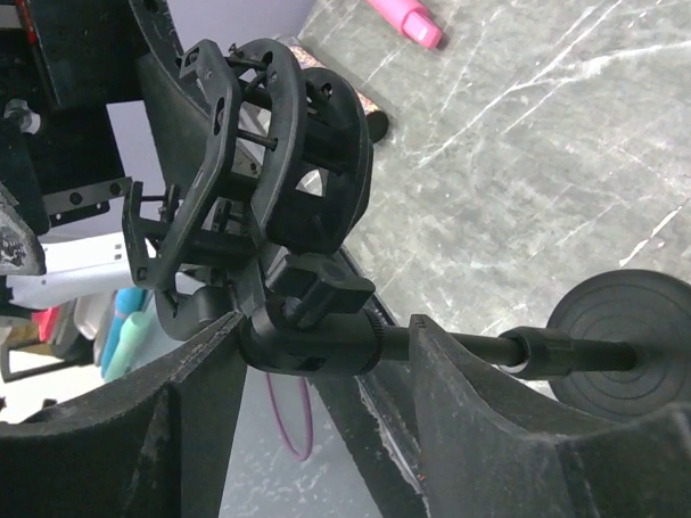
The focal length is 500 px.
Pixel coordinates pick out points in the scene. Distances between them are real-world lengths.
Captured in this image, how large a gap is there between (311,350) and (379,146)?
0.398 m

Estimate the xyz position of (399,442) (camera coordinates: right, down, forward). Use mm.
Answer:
(47, 163, 438)

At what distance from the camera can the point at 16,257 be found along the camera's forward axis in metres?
0.142

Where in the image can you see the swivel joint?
(310, 335)

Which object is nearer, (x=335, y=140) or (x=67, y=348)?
(x=335, y=140)

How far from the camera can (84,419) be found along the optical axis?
68 millimetres

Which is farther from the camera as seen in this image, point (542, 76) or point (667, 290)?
point (542, 76)

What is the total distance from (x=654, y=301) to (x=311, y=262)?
0.256 metres

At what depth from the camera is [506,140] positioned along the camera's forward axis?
15.71 inches

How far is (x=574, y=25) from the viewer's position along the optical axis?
0.367m

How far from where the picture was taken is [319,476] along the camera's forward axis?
50.8 cm

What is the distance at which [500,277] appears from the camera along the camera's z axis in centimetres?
38.8

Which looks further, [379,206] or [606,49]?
[379,206]

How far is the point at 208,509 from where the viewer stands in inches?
4.16

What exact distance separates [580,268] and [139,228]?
0.289 metres

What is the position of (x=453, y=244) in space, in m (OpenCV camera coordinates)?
(0.093, -0.013, 0.426)

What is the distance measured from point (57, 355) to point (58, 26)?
4.303ft

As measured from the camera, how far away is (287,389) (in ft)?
1.851
